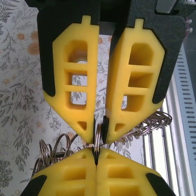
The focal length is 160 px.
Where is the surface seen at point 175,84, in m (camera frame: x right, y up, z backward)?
(0.184, 0.033, -0.384)

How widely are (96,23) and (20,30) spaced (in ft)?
1.387

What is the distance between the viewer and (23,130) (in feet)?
1.060

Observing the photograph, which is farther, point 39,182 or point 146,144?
point 146,144

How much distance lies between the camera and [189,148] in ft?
1.096

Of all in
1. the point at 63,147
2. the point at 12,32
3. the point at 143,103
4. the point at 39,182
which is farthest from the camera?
the point at 12,32

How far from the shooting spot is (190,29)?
1.425ft

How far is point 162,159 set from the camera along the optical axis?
32.3cm

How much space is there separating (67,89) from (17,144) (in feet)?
0.968

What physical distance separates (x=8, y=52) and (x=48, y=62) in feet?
1.258

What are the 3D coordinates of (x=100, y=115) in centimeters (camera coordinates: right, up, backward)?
(0.5, -3.8, -34.5)

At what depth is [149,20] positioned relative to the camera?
6.7 cm

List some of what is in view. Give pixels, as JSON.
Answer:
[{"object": "keyring", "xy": [99, 138]}]

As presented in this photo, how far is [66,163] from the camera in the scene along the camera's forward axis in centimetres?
7.2

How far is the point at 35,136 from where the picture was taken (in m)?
0.321

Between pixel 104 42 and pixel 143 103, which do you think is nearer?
pixel 143 103

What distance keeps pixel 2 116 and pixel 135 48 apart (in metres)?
0.343

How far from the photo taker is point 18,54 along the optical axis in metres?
0.385
